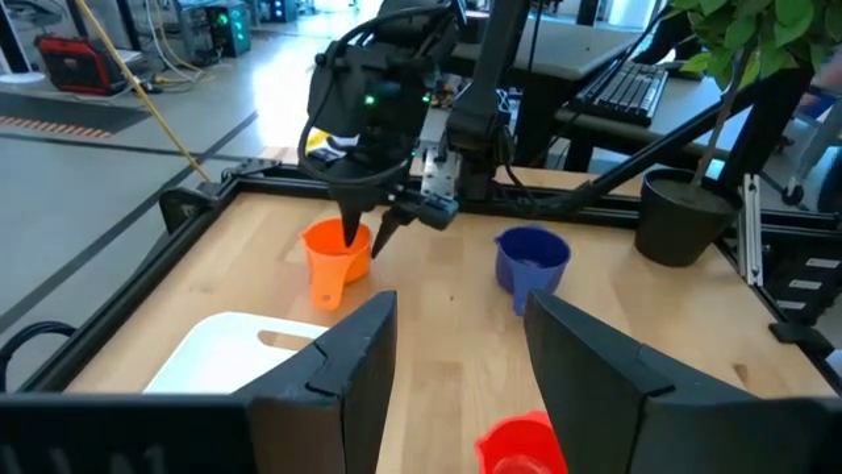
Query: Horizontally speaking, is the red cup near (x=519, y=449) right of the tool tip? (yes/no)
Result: Yes.
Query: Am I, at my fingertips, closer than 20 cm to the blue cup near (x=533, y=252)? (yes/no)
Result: No.
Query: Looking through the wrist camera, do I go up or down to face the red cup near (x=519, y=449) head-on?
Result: Down.
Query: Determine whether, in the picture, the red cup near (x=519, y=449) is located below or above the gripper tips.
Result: Below.
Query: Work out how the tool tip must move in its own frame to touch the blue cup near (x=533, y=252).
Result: 12.3 cm to the right, then 13.8 cm down, then 39.5 cm forward.
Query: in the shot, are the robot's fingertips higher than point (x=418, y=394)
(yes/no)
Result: Yes.
